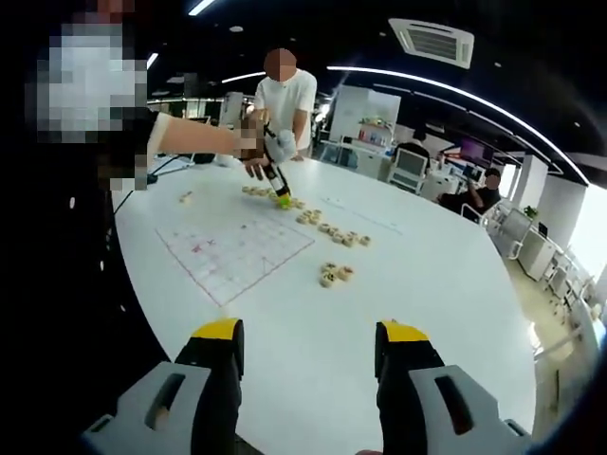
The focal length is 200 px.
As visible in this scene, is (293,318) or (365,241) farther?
(365,241)

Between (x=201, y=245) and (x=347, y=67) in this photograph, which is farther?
(x=347, y=67)

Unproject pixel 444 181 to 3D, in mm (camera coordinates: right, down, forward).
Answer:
(1994, -698, 2426)

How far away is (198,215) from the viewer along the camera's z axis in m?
0.440

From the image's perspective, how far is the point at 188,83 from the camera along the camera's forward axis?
387.9 centimetres

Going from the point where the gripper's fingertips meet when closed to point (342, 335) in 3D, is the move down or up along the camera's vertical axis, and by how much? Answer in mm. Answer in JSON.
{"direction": "down", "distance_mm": 86}

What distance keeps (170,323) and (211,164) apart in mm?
864

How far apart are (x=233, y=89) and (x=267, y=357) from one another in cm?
622.9

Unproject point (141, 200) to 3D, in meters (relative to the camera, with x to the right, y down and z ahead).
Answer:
(-0.525, -0.088, 0.457)

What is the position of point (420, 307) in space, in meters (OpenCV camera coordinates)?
(0.193, 0.138, 0.290)

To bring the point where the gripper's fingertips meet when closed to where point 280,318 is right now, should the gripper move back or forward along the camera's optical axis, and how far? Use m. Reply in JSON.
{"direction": "forward", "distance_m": 0.118}

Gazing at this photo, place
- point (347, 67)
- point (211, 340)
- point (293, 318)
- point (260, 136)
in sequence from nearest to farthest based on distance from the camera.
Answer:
point (211, 340)
point (293, 318)
point (260, 136)
point (347, 67)

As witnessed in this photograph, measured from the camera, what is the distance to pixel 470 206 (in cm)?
172.0

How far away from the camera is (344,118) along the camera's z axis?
4.400m

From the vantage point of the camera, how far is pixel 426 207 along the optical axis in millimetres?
825

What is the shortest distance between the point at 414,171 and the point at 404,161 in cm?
19.4

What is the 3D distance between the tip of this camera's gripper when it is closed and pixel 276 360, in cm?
12.5

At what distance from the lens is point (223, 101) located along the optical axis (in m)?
4.498

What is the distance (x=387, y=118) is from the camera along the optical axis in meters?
3.427

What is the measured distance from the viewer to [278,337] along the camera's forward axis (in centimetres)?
21.9

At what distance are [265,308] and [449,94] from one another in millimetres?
5273

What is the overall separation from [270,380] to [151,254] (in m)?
0.306

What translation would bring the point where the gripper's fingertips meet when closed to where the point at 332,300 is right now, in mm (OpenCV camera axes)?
(23, 54, 161)

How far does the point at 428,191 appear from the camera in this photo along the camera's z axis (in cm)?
256.7

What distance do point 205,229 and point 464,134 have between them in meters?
6.240

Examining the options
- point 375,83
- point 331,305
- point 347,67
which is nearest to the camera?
point 331,305

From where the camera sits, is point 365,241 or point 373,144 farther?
point 373,144
